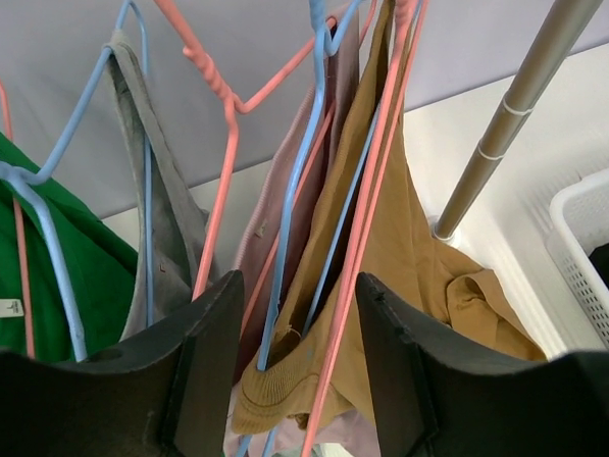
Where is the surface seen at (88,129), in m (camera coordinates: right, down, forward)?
(-0.244, -0.112, 0.447)

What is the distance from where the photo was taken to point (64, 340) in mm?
274

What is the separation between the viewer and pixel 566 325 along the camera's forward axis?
51.1cm

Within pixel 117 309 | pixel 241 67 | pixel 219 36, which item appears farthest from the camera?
pixel 241 67

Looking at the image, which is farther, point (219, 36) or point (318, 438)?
point (318, 438)

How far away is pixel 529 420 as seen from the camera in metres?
0.040

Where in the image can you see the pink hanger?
(359, 205)

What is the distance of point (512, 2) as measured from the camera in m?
0.504

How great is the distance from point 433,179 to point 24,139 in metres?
0.529

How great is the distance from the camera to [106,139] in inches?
18.56

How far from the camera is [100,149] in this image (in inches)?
19.00

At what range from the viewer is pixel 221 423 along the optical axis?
106 mm

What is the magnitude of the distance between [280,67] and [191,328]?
438mm

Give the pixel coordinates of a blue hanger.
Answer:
(288, 201)

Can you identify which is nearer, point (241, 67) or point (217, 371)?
point (217, 371)

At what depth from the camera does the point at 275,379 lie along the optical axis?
197 mm

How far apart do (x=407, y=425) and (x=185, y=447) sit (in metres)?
0.042

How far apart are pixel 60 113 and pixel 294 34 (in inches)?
10.32

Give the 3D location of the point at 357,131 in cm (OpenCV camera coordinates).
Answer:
(3.4, -6.2, 25.1)
